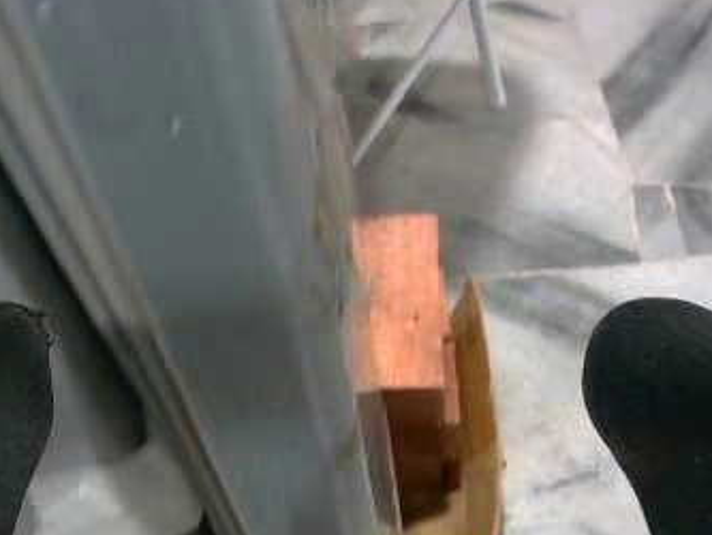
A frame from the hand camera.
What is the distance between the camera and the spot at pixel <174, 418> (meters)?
approx. 0.146 meters
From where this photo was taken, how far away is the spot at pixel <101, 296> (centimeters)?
approx. 11.8 centimeters
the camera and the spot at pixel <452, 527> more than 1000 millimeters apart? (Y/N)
N
